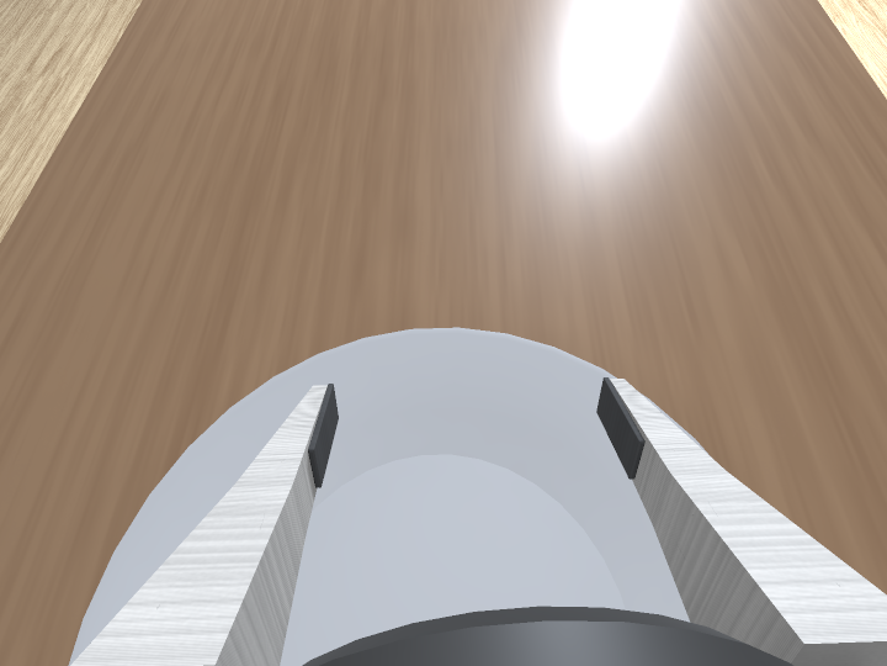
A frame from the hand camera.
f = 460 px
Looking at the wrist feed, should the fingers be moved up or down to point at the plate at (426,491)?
down
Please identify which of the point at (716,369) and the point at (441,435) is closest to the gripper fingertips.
point at (441,435)
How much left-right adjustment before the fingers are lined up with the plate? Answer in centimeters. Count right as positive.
-1.4
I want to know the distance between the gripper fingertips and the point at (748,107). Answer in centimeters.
30.4
